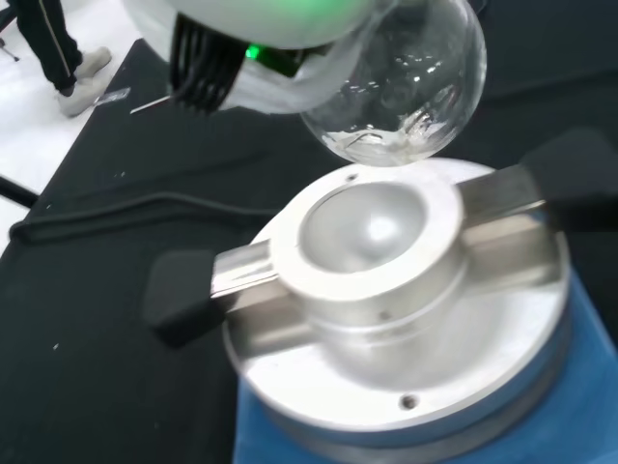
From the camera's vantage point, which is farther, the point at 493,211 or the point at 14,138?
the point at 14,138

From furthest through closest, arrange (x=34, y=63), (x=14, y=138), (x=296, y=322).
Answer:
(x=34, y=63)
(x=14, y=138)
(x=296, y=322)

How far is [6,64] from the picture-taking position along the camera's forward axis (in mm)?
3474

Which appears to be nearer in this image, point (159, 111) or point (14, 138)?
point (159, 111)

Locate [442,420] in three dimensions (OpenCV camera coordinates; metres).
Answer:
(0.043, 0.062, 0.196)

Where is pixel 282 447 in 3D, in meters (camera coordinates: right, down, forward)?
(-0.012, 0.089, 0.245)

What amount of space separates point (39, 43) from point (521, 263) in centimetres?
272.0

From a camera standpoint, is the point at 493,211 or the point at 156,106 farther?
the point at 156,106

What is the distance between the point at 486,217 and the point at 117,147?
1.574ft

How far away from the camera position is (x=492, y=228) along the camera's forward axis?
0.226 metres

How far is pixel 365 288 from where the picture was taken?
20.9 cm

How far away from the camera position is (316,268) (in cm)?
22.3

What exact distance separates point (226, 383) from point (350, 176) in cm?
16.4

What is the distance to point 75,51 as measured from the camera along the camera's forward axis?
8.759 ft

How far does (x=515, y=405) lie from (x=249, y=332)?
0.350 feet

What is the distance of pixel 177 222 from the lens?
48.4 cm

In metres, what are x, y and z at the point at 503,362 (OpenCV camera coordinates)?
(0.065, 0.044, 0.202)

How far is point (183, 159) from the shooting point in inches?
21.75

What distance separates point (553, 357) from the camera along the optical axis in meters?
0.215

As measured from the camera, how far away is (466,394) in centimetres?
19.7

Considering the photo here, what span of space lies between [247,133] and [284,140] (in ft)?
0.153

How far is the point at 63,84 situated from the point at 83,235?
7.902ft

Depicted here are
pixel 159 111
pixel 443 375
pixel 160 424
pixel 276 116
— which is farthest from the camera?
pixel 159 111
